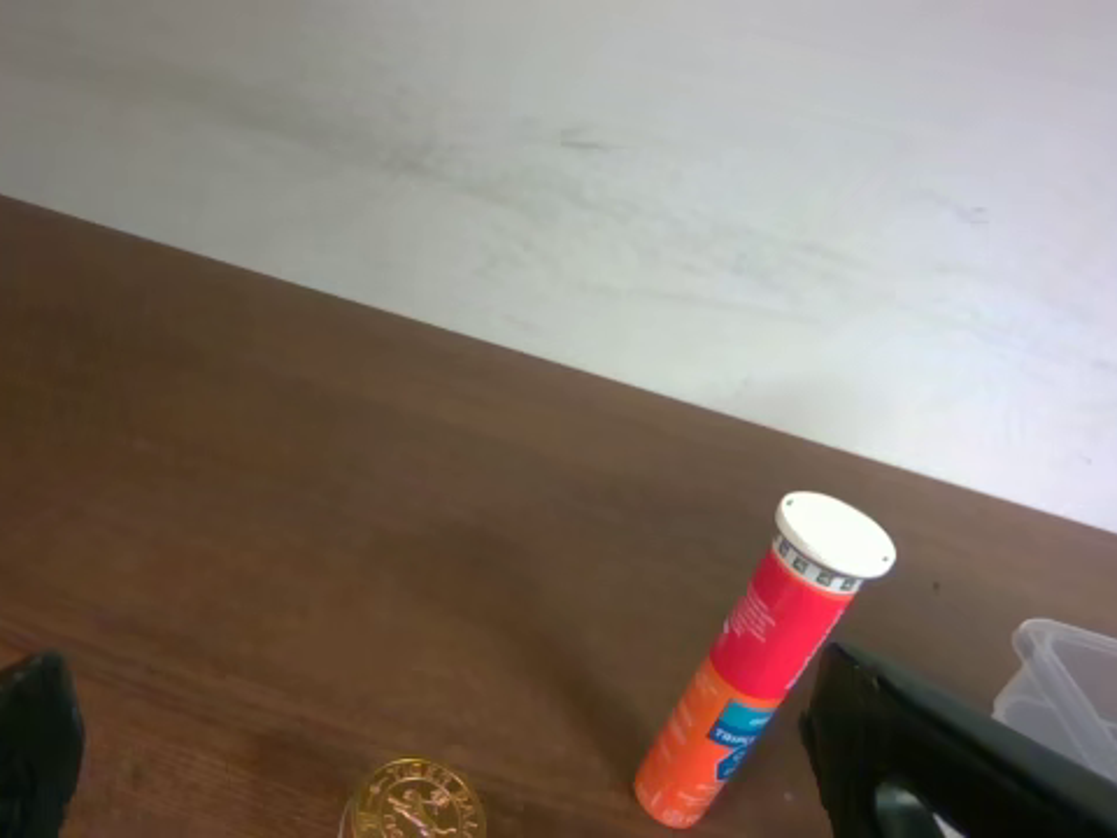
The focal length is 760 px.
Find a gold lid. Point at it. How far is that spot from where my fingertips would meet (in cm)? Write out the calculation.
Where the fingertips would meet: at (444, 687), depth ≈ 9.5 cm
Gold lid: at (415, 801), depth ≈ 26.1 cm
Ahead = object depth − fingertip depth = 26.1 − 9.5 = 16.6 cm
Right of the fingertips ≈ -1.2 cm
Down from the fingertips ≈ 9.9 cm
Straight-line distance = √(ahead² + right² + down²) = √(16.6² + (-1.2)² + 9.9²) = 19.4 cm
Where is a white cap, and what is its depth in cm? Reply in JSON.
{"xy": [834, 534], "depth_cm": 21.4}
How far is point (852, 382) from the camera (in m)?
0.59
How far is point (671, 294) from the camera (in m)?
0.58
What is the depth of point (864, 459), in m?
0.60
